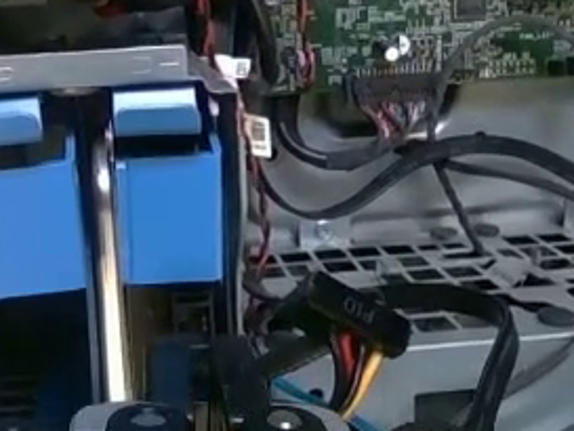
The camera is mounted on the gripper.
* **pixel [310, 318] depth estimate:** 18 centimeters
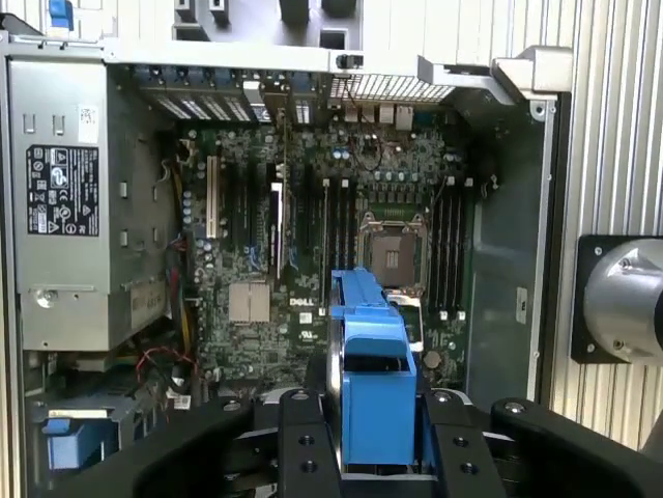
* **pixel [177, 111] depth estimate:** 39 centimeters
